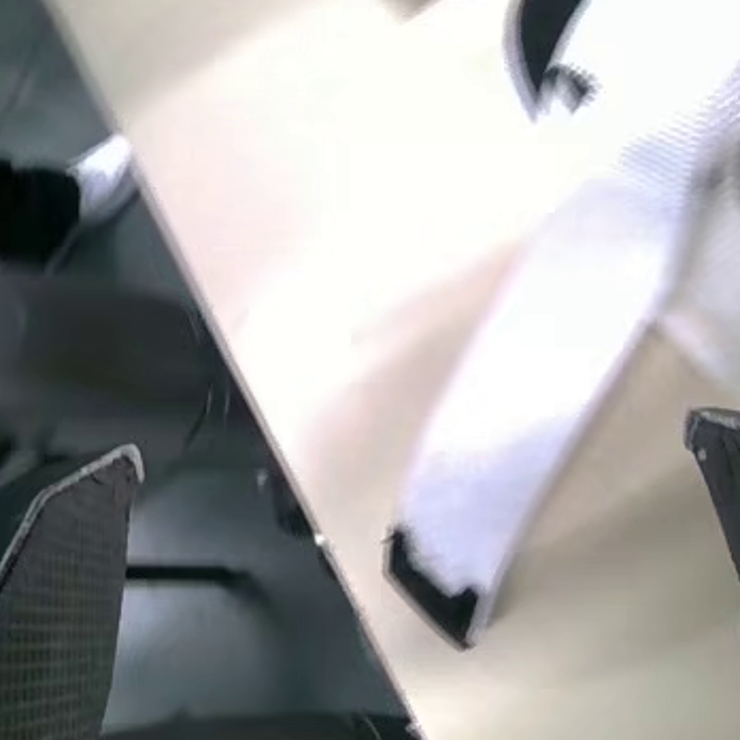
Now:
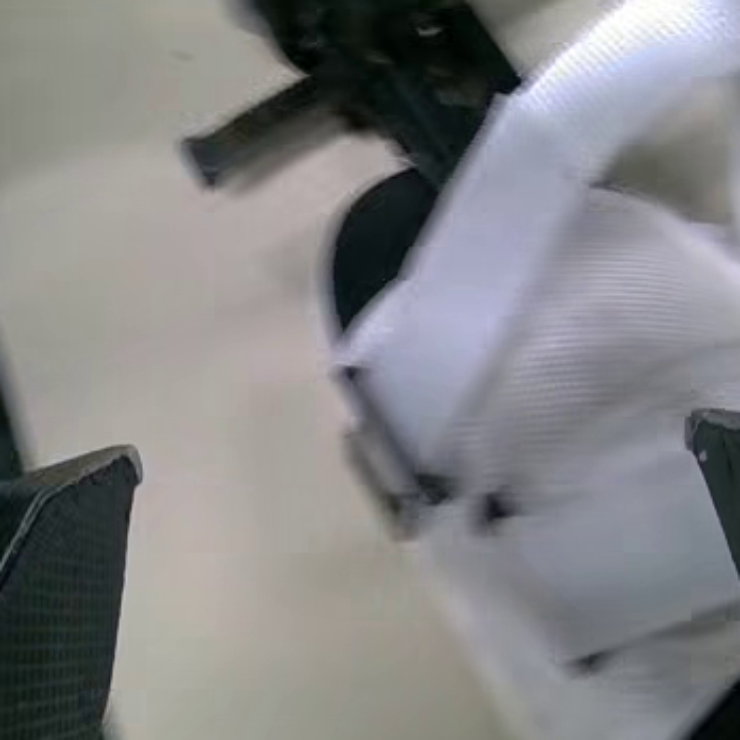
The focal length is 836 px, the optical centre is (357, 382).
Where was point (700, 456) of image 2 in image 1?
on the gripper
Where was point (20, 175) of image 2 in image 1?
[177, 80]
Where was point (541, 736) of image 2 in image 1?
out of view
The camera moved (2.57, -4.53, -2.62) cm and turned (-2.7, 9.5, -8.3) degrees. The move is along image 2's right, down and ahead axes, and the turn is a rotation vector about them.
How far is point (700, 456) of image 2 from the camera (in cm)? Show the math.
Same point in image 1: it moves with the camera, so can't triangulate
Depth ≈ 10.3 cm
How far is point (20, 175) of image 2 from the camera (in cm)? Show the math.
Same point in image 1: (177, 80)
Lens distortion: small
Without the rotation = (177, 80) rotated by (2.7, -9.5, 8.3) degrees = (73, -16)
Parallax in y = -16 − 175 = -191 px
Pixels from centre = -16 − 382 = -398 px
Depth = (focal length × move down − pixels from centre × move ahead) / parallax = (836 × (-4.53) − (-398) × (-2.62)) / (-191) = (-3787.08 − 1042.76) / (-191) = -4829.84 / (-191) = 25.3 cm
